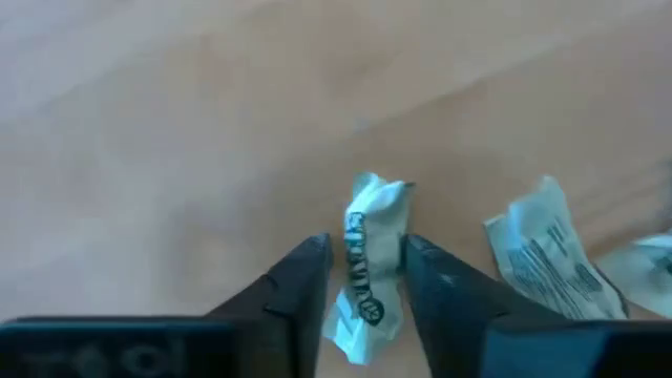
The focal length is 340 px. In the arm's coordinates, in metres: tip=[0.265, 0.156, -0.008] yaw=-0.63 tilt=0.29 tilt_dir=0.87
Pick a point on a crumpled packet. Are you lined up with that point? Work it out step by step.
Crumpled packet: at (368, 261)
Going straight down, the gripper lands at: (369, 251)
Gap right in the picture ≈ -0.002 m
Gap up in the picture ≈ 0.000 m
Picture right, in the arm's axes = (cos(yaw), sin(yaw)) = (cos(-0.63), sin(-0.63)) = (0.808, -0.589)
Picture up, in the arm's axes = (-sin(yaw), cos(yaw)) = (0.589, 0.808)
Move = gap right × picture right + gap up × picture up = -0.002 × (0.808, -0.589) + 0.000 × (0.589, 0.808) = (-0.002, 0.001) m
Goal = tip + move = (0.265, 0.156) + (-0.002, 0.001) = (0.263, 0.157) m
Length of the move = √((-0.002)² + 0.001²) = 0.002 m
Lined up (within 0.02 m)? 0.002 < 0.02, so yes
